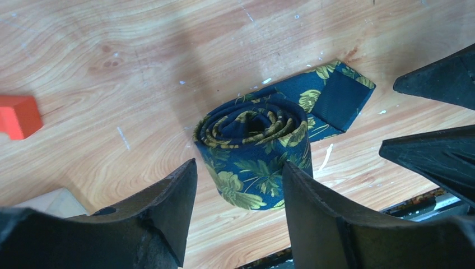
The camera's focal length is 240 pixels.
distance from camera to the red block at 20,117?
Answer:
6.6 inches from the camera.
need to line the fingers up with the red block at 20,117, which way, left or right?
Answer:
left
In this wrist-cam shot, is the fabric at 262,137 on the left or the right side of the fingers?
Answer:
Looks like right.
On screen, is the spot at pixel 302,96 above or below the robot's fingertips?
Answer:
In the camera image, the spot at pixel 302,96 is above the robot's fingertips.
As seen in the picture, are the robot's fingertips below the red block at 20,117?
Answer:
Yes.
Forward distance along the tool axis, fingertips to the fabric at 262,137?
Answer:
0.5 inches in the pointing direction.
